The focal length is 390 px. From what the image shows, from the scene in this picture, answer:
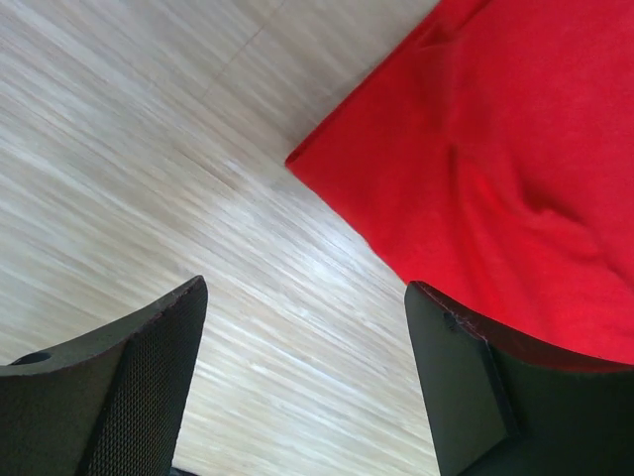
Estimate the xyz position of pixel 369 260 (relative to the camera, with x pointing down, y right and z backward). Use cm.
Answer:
(1.1, 2.8, -21.0)

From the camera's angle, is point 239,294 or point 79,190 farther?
point 239,294

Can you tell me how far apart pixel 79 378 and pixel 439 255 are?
0.595 feet

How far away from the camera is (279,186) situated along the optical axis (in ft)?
0.608

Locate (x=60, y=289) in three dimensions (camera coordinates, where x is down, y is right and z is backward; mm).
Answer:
(26, -134, -201)

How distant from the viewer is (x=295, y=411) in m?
0.266

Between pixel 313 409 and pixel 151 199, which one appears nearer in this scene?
pixel 151 199

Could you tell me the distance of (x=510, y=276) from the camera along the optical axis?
22.3cm

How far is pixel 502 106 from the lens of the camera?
0.175 m

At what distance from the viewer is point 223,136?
171 mm

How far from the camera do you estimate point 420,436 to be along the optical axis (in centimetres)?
29.3

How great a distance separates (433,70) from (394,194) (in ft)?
0.189

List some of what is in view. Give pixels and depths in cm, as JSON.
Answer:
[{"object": "red t-shirt", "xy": [515, 169], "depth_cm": 19.1}]

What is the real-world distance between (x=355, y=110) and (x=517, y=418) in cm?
13.5

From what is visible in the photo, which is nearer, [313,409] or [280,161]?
[280,161]

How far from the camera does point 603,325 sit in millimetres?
250

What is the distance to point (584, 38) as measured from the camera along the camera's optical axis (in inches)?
6.45

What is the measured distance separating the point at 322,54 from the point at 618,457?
0.155m
